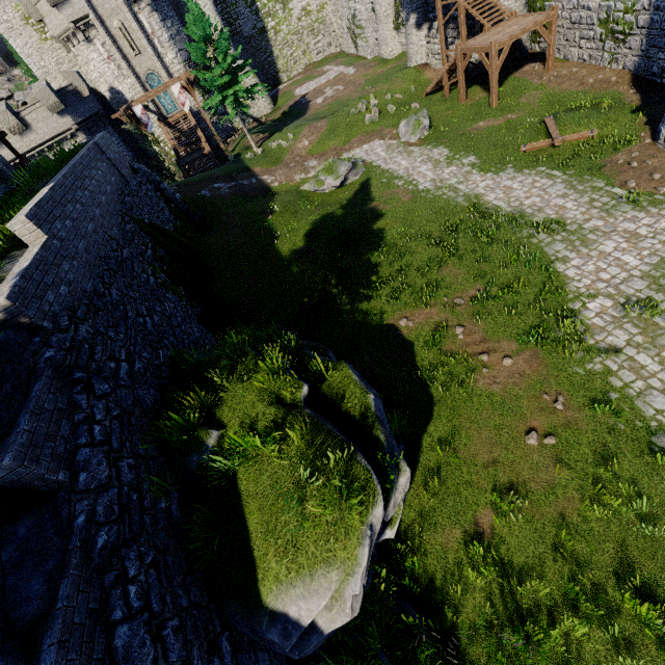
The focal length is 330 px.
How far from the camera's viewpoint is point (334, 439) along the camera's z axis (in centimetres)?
630

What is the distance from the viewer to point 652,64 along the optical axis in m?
15.6

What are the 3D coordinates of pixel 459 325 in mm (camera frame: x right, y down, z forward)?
(4211, -223, 11000)

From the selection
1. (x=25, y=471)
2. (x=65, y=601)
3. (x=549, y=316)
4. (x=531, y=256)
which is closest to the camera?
(x=65, y=601)

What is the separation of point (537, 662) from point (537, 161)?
58.7 feet

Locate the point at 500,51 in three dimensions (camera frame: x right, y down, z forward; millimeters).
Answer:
(11308, -18940, 22406)

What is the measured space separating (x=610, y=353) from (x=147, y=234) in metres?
17.1

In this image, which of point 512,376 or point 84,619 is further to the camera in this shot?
point 512,376

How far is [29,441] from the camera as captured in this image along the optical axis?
5.19m

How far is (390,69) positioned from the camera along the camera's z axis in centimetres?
3491

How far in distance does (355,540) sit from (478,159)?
744 inches

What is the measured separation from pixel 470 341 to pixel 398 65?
36.3 meters

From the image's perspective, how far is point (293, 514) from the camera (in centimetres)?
534

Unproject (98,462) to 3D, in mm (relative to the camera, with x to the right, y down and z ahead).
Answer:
(-4102, 2283, 5820)

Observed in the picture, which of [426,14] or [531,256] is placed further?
[426,14]

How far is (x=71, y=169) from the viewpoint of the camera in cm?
1159

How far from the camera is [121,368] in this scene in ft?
25.2

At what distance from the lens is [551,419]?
27.2 ft

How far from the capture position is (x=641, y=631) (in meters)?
5.63

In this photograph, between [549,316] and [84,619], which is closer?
[84,619]

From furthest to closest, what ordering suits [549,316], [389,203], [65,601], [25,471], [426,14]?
1. [426,14]
2. [389,203]
3. [549,316]
4. [25,471]
5. [65,601]

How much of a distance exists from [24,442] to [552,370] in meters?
11.5

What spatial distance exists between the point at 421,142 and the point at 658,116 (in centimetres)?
1125
